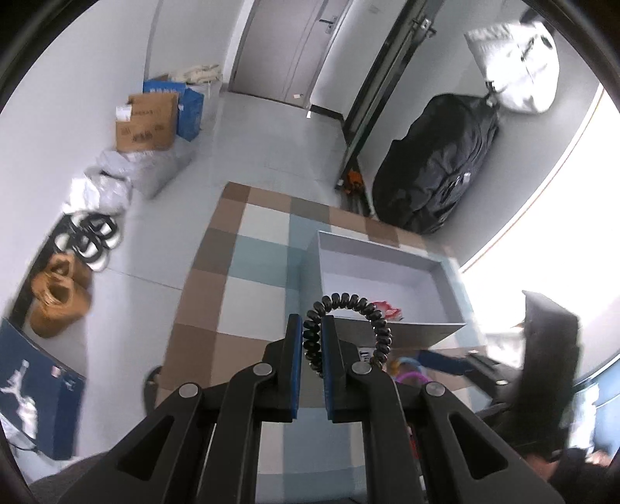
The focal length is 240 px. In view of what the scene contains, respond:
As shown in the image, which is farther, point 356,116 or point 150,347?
point 356,116

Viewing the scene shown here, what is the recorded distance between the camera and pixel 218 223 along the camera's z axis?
27.9cm

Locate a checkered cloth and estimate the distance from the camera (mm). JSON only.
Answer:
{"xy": [233, 279], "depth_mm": 240}

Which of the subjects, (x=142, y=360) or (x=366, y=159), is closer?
(x=142, y=360)

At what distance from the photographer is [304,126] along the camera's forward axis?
1719 mm

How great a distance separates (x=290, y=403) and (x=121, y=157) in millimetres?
1077

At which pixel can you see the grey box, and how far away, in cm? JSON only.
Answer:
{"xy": [388, 268], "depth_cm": 29.3}

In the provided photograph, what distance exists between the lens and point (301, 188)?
44.87 inches

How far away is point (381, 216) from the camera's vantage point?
662 mm

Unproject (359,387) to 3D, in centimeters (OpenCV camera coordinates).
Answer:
(1.7, 4.2, 7.3)

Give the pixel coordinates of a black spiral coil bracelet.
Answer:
[349, 306]

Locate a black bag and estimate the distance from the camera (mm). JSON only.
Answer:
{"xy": [438, 163], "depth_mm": 459}

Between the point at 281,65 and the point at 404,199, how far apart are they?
2125 millimetres

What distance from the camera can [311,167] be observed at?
130.9cm

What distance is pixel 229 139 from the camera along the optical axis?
1.237 metres

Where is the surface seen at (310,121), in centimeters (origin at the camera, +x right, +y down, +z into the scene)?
(0.7, -127.6, 185.6)

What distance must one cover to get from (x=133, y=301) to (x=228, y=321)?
558 millimetres

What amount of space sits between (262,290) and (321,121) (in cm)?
220.0

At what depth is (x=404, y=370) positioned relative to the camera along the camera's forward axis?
0.238 metres

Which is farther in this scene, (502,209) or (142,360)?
(142,360)

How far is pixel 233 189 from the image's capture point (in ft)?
1.075
